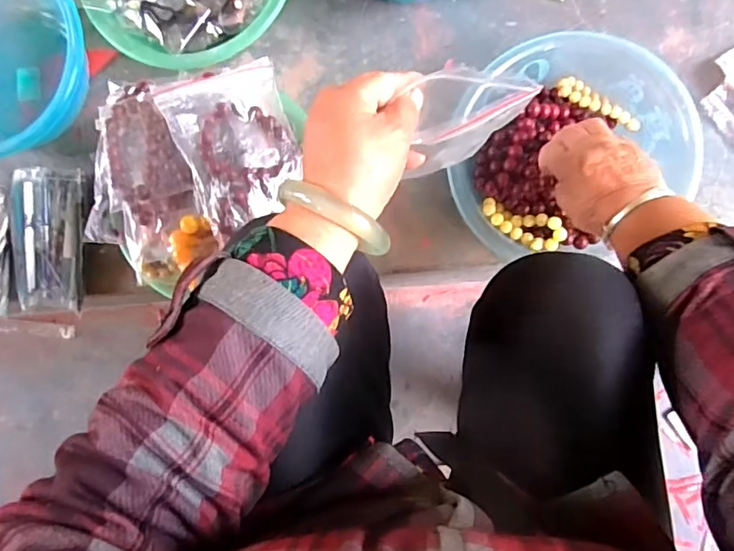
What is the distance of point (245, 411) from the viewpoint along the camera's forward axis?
27.4cm

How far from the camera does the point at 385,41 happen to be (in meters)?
0.633

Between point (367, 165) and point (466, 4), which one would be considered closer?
point (367, 165)

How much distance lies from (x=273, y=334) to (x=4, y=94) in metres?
0.590

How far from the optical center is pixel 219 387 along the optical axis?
10.64 inches

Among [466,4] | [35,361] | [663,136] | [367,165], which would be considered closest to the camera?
[367,165]

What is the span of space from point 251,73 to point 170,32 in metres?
0.133

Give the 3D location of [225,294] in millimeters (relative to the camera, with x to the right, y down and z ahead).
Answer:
(-78, 11, 284)

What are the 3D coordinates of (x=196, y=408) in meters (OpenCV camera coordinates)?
(-0.091, 0.071, 0.269)

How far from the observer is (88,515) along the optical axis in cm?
24.2

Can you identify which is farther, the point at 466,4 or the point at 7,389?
the point at 7,389

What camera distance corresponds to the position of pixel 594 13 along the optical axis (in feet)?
2.042

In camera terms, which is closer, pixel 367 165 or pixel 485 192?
pixel 367 165

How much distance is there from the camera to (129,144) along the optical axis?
50.2 cm

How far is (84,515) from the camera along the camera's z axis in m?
0.241

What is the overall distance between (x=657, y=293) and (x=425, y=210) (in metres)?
0.282

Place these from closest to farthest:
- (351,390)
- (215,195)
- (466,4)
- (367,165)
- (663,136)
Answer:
(367,165) < (351,390) < (215,195) < (663,136) < (466,4)

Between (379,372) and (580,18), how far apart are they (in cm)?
47.1

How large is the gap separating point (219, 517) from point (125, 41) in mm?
519

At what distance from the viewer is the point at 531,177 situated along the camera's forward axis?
0.557m

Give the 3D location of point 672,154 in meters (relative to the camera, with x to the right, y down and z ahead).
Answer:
(0.310, -0.121, 0.562)

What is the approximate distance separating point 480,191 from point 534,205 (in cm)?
5.9

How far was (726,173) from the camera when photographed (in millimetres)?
607
